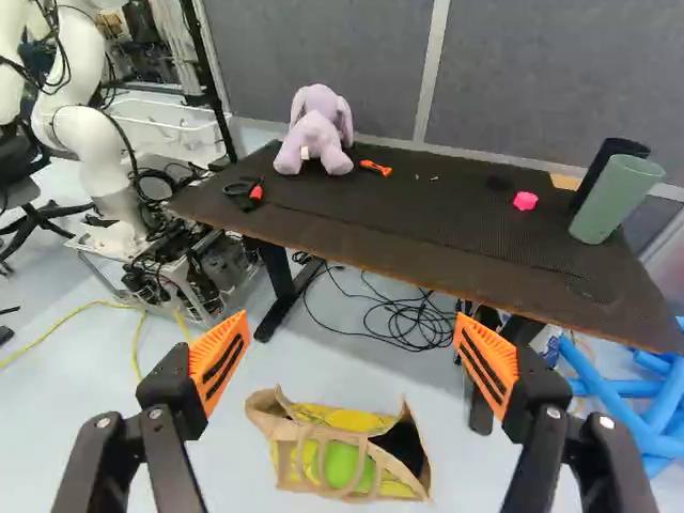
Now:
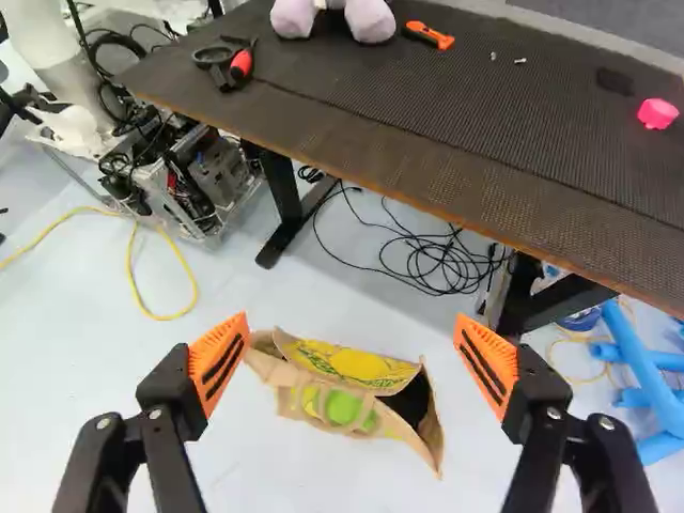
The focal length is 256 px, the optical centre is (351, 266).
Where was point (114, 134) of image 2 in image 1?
[147, 239]
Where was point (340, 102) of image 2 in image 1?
[322, 212]
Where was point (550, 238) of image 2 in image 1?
[460, 283]
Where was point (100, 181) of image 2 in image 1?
[124, 277]
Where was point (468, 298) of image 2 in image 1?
[445, 351]
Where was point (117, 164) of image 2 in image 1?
[147, 262]
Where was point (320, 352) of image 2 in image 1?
[317, 413]
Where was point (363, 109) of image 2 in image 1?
[337, 216]
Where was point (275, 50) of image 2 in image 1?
[276, 183]
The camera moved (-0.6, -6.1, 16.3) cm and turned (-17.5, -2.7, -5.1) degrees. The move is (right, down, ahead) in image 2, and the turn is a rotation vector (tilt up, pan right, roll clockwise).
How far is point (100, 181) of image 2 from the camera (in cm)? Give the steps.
Match in image 1: (124, 277)
Lens distortion: small
Corrected for the turn = (124, 277) rotated by (17.5, 2.7, 5.1) degrees = (138, 178)
Disparity in x = 138 - 100 = 38 px
Pixels from centre = 138 - 351 = -213 px
Depth = (focal length * move right - pixels from centre * move ahead) / disparity = (256 * (-0.6) - (-213) * 16.3) / 38 = (-153.6 - (-3471.9)) / 38 = 3318.3 / 38 = 87.3 cm
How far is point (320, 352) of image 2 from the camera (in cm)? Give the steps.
Match in image 1: (317, 413)
Lens distortion: small
Corrected for the turn = (317, 413) rotated by (17.5, 2.7, 5.1) degrees = (324, 319)
Disparity in y = 319 - 352 = -33 px
Pixels from centre = 319 - 266 = 53 px
Depth = (focal length * move down - pixels from centre * move ahead) / disparity = (256 * (-6.1) - 53 * 16.3) / (-33) = (-1561.6 - 863.9) / (-33) = -2425.5 / (-33) = 73.5 cm
